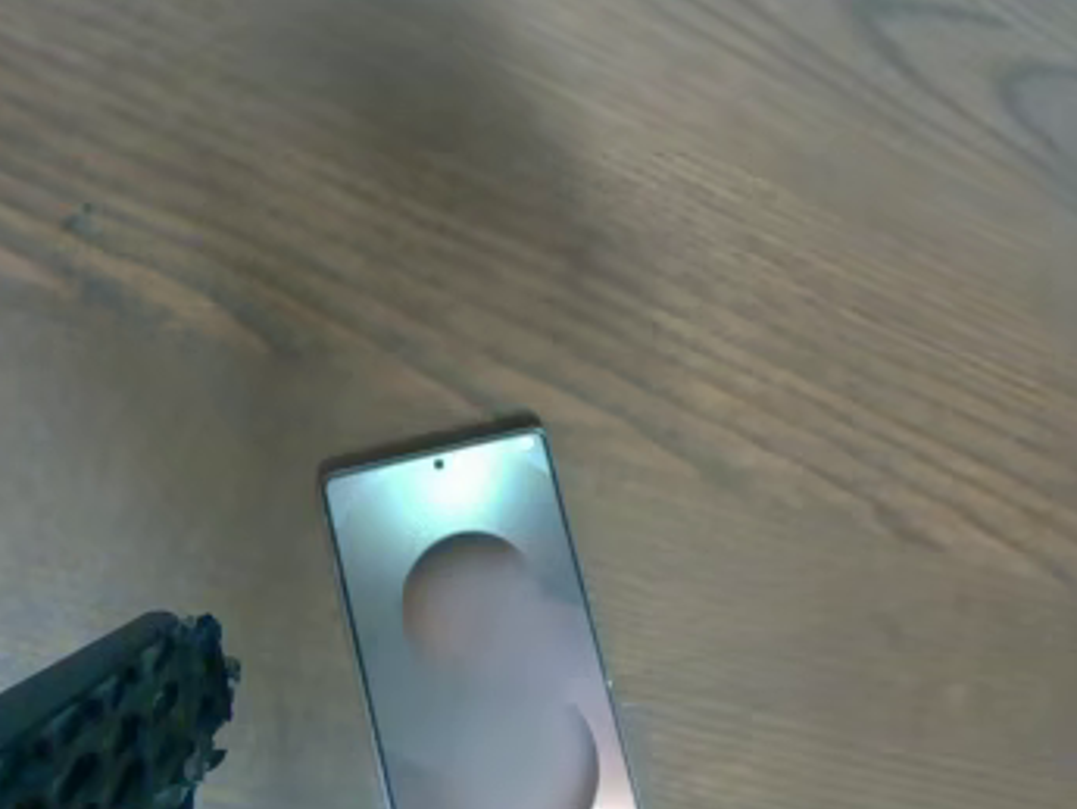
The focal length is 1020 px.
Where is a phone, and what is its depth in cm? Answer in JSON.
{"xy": [460, 576], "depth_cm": 32.6}
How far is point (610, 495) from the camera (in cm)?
36.6
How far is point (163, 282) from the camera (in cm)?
32.2
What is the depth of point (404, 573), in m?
0.32
